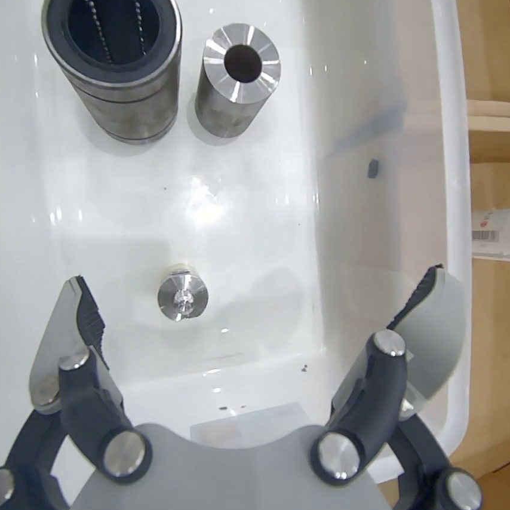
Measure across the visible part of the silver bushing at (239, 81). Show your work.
True span ~ 3.7 cm
Endpoints: (199, 75), (275, 88)
Span in pixels = sqrt((275 - 199)**2 + (88 - 75)**2) = 77 px
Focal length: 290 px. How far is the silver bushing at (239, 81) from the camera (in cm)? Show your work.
Depth = focal length * true span / span in pixels = 290 * 3.7 / 77 = 13.9 cm
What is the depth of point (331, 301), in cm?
20.5
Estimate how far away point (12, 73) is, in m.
0.150
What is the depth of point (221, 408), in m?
0.202
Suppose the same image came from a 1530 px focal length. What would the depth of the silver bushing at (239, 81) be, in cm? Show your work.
Depth = focal length * true span / span in pixels = 1530 * 3.7 / 77 = 73.5 cm
